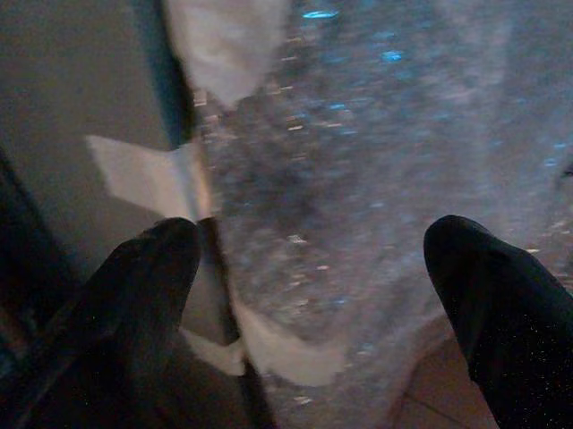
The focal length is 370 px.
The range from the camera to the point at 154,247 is 7.6 cm.
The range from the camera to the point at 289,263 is 13.7 cm.
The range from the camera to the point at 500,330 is 6.9 cm.
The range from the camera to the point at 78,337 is 5.7 cm.
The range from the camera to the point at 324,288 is 14.2 cm.
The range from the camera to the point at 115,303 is 6.2 cm.
